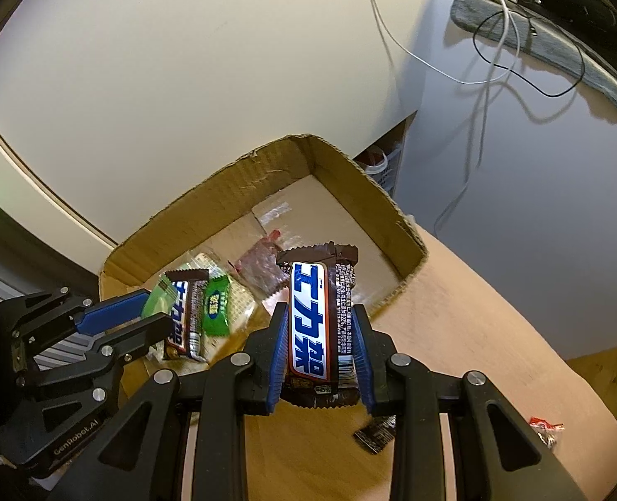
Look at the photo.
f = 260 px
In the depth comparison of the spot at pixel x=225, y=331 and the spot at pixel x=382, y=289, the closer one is the spot at pixel x=225, y=331.
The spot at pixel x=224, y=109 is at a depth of 22 centimeters.
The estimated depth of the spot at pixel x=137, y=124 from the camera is 16 centimeters.
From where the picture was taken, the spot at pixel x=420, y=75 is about 41 centimeters away.
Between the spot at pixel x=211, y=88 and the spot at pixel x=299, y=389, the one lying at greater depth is the spot at pixel x=211, y=88.
